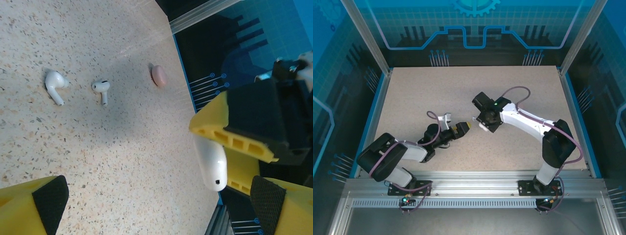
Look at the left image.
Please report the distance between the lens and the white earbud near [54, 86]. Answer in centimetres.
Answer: ~17.8 cm
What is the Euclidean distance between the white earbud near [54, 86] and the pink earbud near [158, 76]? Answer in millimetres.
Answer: ~261 mm
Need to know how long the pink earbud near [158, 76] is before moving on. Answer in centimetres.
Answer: ~4.9 cm
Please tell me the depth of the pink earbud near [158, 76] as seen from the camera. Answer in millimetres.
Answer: ~412 mm
